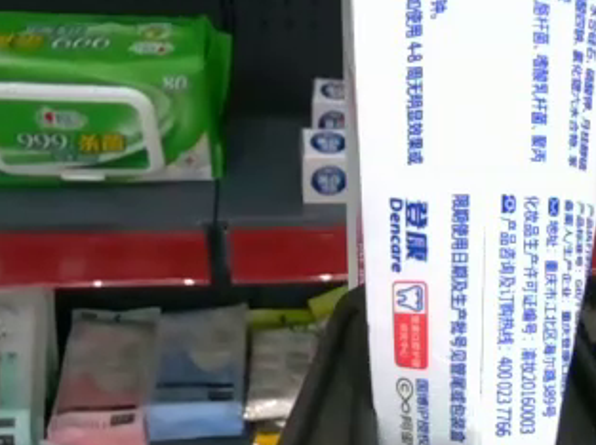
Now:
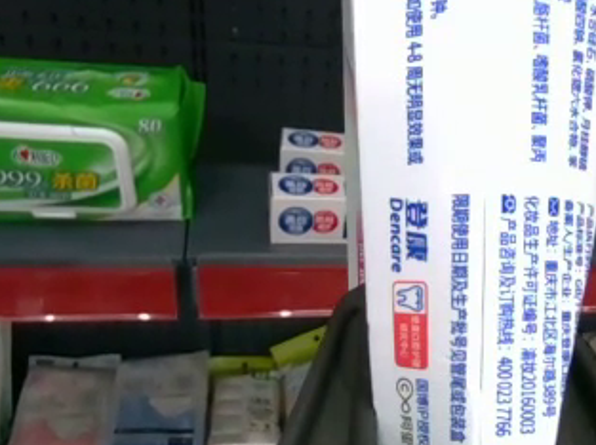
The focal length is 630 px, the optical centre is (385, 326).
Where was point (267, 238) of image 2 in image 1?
[300, 199]
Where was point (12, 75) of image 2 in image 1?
[31, 31]
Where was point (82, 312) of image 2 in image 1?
[119, 277]
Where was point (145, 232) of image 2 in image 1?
[175, 194]
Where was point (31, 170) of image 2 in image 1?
[57, 132]
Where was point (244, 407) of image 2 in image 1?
[282, 362]
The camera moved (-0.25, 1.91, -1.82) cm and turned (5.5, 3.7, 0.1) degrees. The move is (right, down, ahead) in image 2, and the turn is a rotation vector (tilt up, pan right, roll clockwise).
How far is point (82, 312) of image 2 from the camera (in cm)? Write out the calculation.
In image 1: (119, 277)
Lens distortion: small
Corrected for the turn = (119, 277) rotated by (-5.5, -3.7, -0.1) degrees = (70, 338)
Parallax in y = 338 − 312 = 26 px
Pixels from centre = 338 − 326 = 12 px
Depth = (focal length × move down − pixels from centre × move ahead) / parallax = (630 × 1.91 − 12 × (-1.82)) / 26 = (1203.3 − (-21.84)) / 26 = 1225.14 / 26 = 47.1 cm
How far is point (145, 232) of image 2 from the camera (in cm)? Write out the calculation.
In image 1: (175, 194)
Lens distortion: small
Corrected for the turn = (175, 194) rotated by (-5.5, -3.7, -0.1) degrees = (132, 254)
Parallax in y = 254 − 232 = 22 px
Pixels from centre = 254 − 326 = -72 px
Depth = (focal length × move down − pixels from centre × move ahead) / parallax = (630 × 1.91 − (-72) × (-1.82)) / 22 = (1203.3 − 131.04) / 22 = 1072.26 / 22 = 48.7 cm
